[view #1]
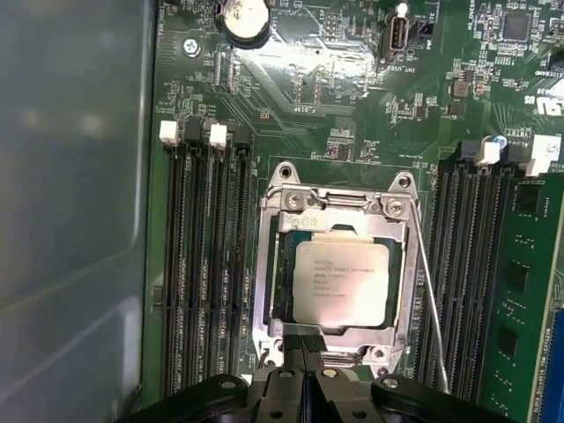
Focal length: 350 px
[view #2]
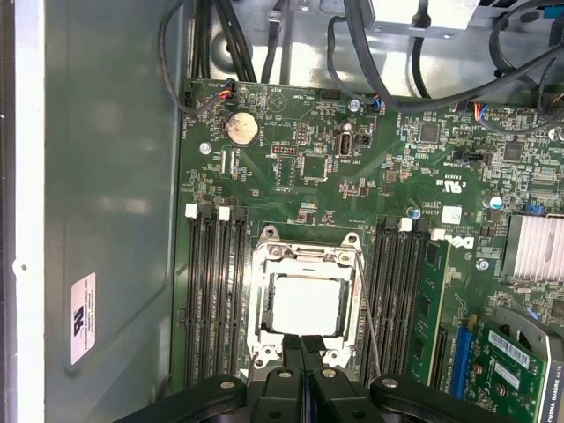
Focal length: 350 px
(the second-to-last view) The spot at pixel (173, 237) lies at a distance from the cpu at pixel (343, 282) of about 82 mm.
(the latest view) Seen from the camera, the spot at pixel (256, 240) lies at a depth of 239 mm.
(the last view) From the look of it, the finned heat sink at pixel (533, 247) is 233 mm from the camera.
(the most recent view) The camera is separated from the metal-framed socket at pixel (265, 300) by 243 mm.
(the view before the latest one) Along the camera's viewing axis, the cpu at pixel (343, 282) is 162 mm out.
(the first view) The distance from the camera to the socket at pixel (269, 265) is 166 mm.
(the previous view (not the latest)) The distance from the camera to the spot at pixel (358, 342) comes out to 167 mm.
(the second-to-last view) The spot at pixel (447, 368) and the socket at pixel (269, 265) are 104 mm apart.
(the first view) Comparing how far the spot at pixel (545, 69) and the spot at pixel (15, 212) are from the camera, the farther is the spot at pixel (545, 69).
